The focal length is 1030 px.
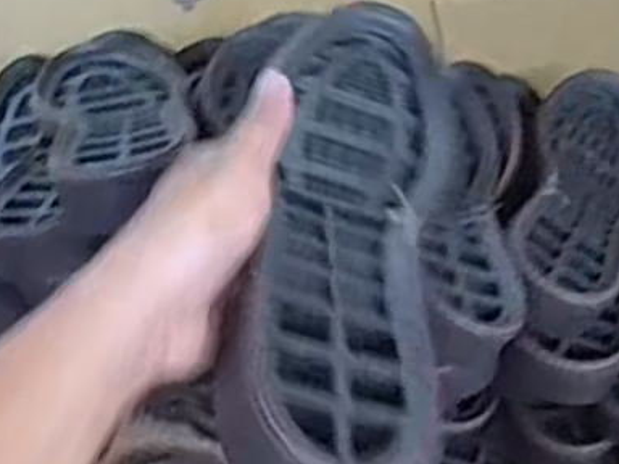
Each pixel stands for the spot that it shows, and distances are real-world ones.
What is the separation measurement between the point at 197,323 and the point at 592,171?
43.2cm

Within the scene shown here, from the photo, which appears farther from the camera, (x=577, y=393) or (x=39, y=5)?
(x=39, y=5)

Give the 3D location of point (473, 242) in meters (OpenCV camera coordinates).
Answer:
(0.093, 0.006, 0.580)

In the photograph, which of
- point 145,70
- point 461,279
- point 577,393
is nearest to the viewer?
point 461,279

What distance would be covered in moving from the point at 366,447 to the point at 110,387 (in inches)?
3.47

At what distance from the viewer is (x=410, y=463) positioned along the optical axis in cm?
34.7

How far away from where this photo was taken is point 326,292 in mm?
391

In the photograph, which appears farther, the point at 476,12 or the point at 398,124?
the point at 476,12

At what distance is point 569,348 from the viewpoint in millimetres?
595

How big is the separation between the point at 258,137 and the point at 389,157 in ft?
0.393

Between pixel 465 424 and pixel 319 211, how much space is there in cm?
27.3

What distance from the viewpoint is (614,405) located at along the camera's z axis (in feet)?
1.974

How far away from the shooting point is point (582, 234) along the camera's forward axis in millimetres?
630

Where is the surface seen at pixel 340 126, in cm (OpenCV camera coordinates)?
(1.5, -4.9, 48.3)

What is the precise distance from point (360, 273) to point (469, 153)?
0.982ft

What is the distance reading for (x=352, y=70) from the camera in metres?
0.503

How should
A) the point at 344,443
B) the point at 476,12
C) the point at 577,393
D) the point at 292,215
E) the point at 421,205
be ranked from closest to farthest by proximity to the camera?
the point at 344,443 → the point at 292,215 → the point at 421,205 → the point at 577,393 → the point at 476,12

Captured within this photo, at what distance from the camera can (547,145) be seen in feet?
2.337

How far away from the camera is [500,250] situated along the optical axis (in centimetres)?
57.9

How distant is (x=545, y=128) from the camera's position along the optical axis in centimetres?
72.4

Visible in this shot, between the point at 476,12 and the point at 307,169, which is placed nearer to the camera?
the point at 307,169

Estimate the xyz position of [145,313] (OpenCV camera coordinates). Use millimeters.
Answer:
(-53, 26, 332)

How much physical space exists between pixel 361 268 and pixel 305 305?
0.041m
